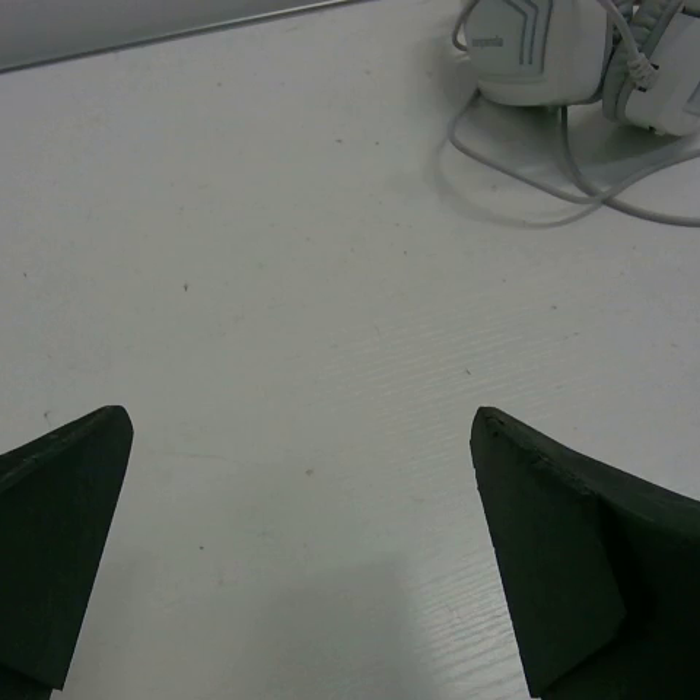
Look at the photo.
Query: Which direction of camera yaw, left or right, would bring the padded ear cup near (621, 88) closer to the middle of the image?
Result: right
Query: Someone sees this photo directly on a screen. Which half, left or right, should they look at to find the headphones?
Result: right
